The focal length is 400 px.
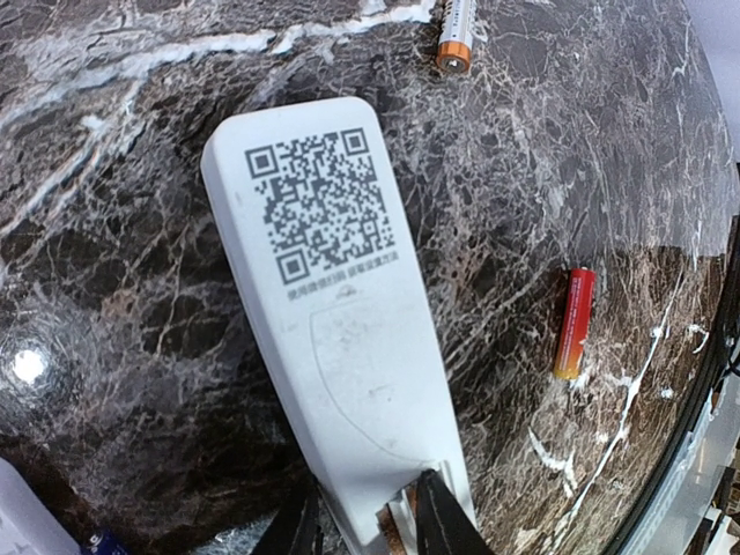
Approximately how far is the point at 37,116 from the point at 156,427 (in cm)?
7.7

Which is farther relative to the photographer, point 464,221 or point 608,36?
point 608,36

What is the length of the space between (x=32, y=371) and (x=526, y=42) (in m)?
0.190

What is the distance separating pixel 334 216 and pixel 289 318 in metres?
0.021

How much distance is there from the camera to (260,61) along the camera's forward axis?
0.085 m

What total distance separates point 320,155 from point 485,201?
6.7 cm

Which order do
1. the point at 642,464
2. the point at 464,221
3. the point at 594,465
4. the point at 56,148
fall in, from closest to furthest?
1. the point at 56,148
2. the point at 464,221
3. the point at 594,465
4. the point at 642,464

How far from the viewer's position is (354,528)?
80 mm

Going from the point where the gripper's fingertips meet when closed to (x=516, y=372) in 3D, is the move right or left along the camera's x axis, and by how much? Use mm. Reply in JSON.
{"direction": "right", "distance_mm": 53}

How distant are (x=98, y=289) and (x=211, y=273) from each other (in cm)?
2.6

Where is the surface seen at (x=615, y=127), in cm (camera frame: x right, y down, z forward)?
(12.8, -7.6, 16.0)

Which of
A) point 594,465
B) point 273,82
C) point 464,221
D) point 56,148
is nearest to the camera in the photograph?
point 56,148

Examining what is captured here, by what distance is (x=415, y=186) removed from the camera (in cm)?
10.7

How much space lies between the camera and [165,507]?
0.080m

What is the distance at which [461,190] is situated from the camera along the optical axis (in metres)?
0.115

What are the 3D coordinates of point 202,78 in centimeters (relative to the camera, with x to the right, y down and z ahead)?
(-3.7, -4.7, 8.0)

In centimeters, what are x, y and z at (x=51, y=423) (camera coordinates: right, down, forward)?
(-7.1, 3.3, 6.8)

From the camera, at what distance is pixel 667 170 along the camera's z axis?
0.195 meters

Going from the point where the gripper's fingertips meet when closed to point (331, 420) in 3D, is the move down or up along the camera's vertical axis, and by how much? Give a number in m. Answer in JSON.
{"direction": "up", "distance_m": 0.026}

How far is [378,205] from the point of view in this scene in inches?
3.07

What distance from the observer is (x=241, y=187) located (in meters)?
0.066

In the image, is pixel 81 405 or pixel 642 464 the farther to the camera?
pixel 642 464

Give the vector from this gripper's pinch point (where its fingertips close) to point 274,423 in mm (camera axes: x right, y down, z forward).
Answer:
(-24, -18, 1)

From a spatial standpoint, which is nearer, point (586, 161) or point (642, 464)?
point (586, 161)

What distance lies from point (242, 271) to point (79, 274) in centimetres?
3.9

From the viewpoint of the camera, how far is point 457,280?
4.55 inches

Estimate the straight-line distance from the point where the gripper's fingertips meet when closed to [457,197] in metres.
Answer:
0.085
